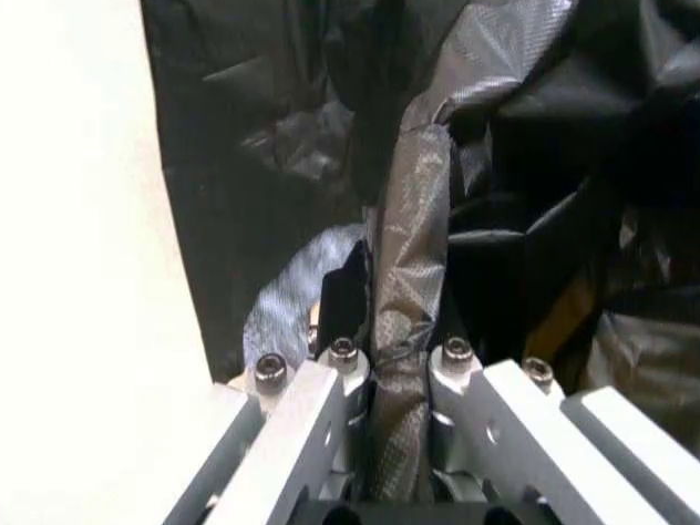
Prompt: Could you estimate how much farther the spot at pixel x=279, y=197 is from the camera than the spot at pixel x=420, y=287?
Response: 15.9 cm

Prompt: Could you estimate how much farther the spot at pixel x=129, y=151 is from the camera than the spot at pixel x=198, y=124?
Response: 6.0 cm

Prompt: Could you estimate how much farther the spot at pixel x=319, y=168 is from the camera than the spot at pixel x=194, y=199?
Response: 8.8 cm

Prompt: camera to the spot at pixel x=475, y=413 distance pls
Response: 8.3 cm

